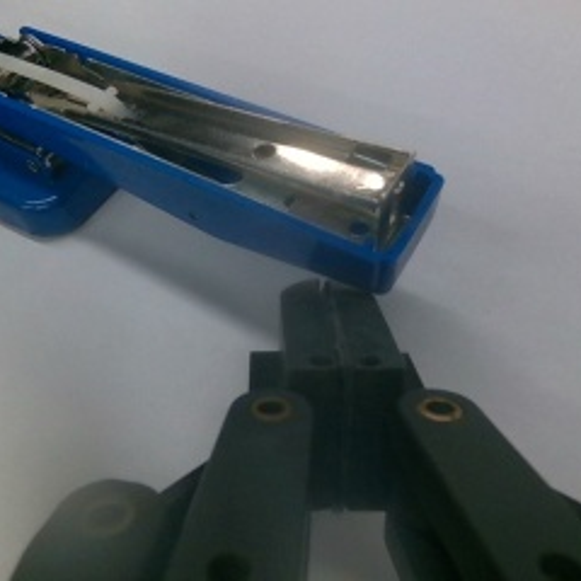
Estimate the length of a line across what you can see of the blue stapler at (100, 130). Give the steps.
Physical size ≈ 4.4 cm
Edge pixels: (68, 230), (124, 60)
Size in the image = sqrt((124 - 68)^2 + (230 - 60)^2) = 179 px
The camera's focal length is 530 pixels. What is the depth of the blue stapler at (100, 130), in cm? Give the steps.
Distance from the camera = focal length * physical size / size in the image = 530 * 4.4 / 179 = 13.0 cm
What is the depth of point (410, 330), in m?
0.119
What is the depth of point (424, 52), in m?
0.172
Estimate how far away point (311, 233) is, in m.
0.091
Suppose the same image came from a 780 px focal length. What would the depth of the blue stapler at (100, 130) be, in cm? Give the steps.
Distance from the camera = focal length * physical size / size in the image = 780 * 4.4 / 179 = 19.2 cm
